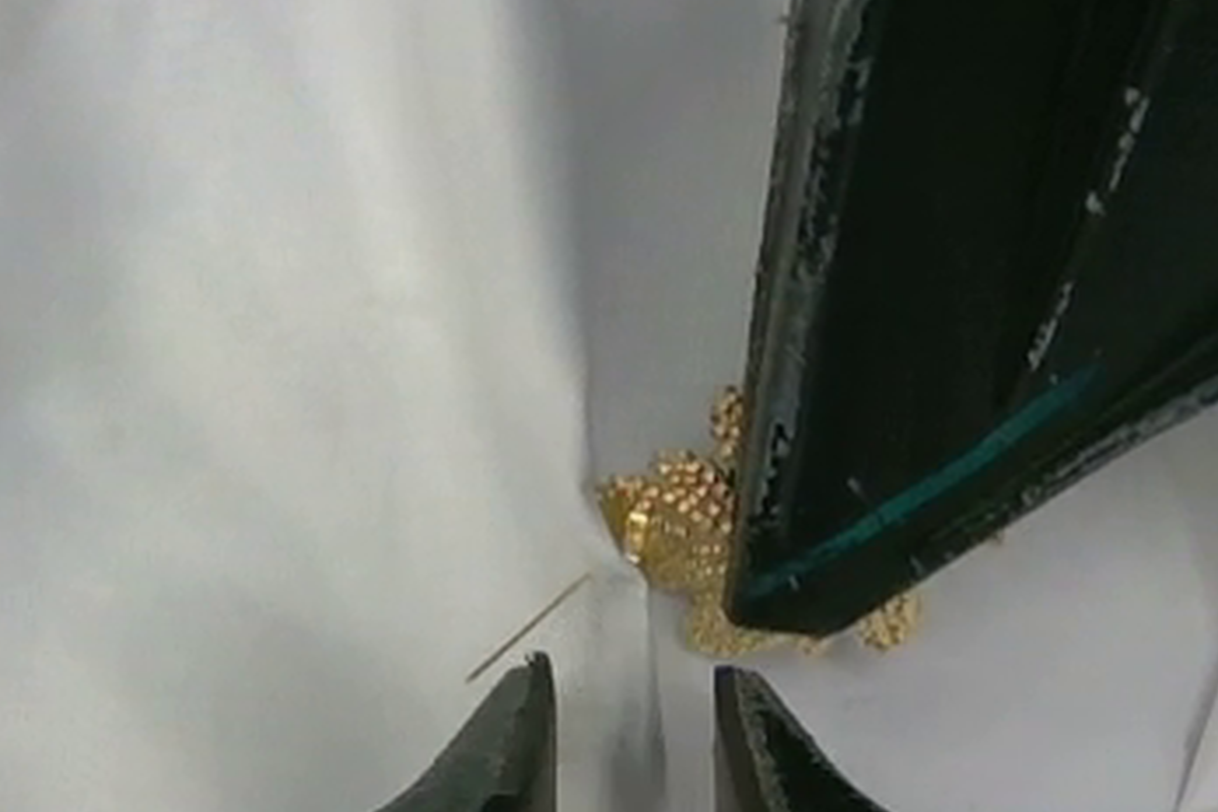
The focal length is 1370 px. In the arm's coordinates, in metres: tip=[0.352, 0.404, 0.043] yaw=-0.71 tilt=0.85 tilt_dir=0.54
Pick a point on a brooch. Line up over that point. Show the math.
Brooch: at (666, 519)
Where the gripper would land: (571, 681)
Error right in the picture ≈ 0.009 m
Error up in the picture ≈ 0.021 m
Picture right, in the arm's axes = (cos(yaw), sin(yaw)) = (cos(-0.71), sin(-0.71)) = (0.758, -0.652)
Picture up, in the arm's axes = (-sin(yaw), cos(yaw)) = (0.652, 0.758)
Move = error right · picture right + error up · picture up = 0.009 · (0.758, -0.652) + 0.021 · (0.652, 0.758) = (0.021, 0.010) m
New position = tip + move = (0.352, 0.404) + (0.021, 0.010) = (0.373, 0.414) m
Distance to move = √(0.021² + 0.010²) = 0.023 m
Lined up already (within 0.02 m)? 0.023 ≥ 0.02, so no
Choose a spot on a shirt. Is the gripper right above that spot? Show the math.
Shirt: at (64, 386)
Where the gripper would land: (571, 681)
Error right in the picture ≈ -0.058 m
Error up in the picture ≈ 0.036 m
Picture right, in the arm's axes = (cos(yaw), sin(yaw)) = (cos(-0.71), sin(-0.71)) = (0.758, -0.652)
Picture up, in the arm's axes = (-sin(yaw), cos(yaw)) = (0.652, 0.758)
Move = error right · picture right + error up · picture up = -0.058 · (0.758, -0.652) + 0.036 · (0.652, 0.758) = (-0.020, 0.065) m
New position = tip + move = (0.352, 0.404) + (-0.020, 0.065) = (0.332, 0.469) m
Distance to move = √((-0.020)² + 0.065²) = 0.068 m
Lined up (within 0.02 m)? 0.068 ≥ 0.02, so no
